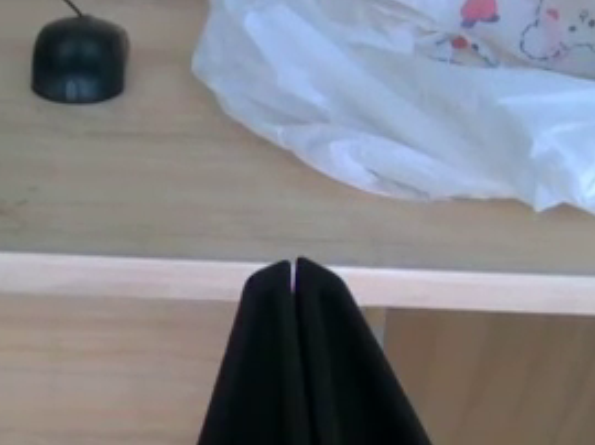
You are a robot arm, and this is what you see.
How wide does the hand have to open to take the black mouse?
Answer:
Roughly 4.9 cm
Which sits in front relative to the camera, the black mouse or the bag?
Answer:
The black mouse
